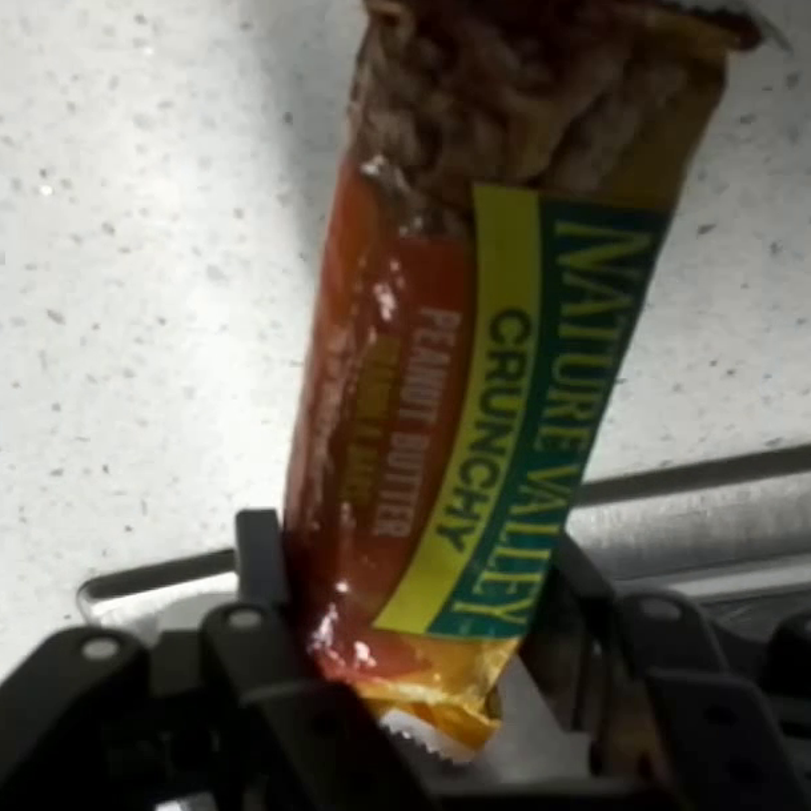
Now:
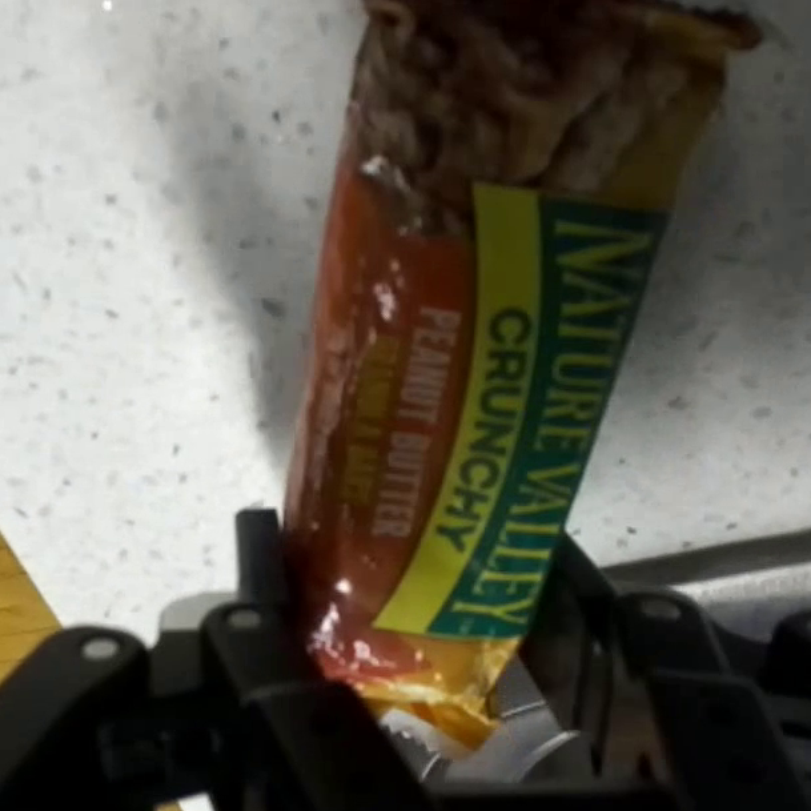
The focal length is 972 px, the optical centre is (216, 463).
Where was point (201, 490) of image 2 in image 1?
[7, 457]
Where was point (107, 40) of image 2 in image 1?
out of view
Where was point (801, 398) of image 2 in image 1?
hidden
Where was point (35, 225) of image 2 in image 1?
out of view
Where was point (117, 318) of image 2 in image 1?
out of view
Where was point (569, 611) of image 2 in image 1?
on the gripper
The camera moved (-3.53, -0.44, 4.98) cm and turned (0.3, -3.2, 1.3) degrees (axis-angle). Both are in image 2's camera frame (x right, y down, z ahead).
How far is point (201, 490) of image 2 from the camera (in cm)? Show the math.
Match in image 1: (7, 457)
Lens distortion: small
Without the rotation = (7, 457) rotated by (-0.3, 3.2, -1.3) degrees = (63, 466)
Disparity in x = 63 - 201 = -138 px
Pixels from centre = 63 - 216 = -153 px
Depth = (focal length * move right - pixels from centre * move ahead) / disparity = (972 * (-3.53) - (-153) * 4.98) / (-138) = (-3431.16 - (-761.94)) / (-138) = -2669.22 / (-138) = 19.3 cm
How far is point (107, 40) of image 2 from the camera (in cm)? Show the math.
Match in image 1: out of view, so can't triangulate
Depth ~ 14.3 cm
